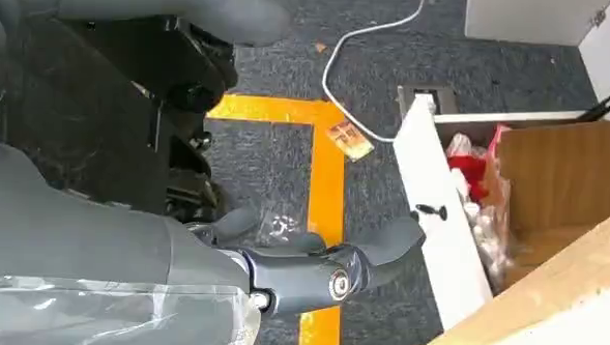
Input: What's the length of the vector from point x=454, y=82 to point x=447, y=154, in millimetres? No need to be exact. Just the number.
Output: 315
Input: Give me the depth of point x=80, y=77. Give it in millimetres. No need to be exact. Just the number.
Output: 243
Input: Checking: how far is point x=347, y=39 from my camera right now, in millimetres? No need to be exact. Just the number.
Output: 1076
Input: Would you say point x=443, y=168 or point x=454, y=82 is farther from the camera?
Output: point x=454, y=82
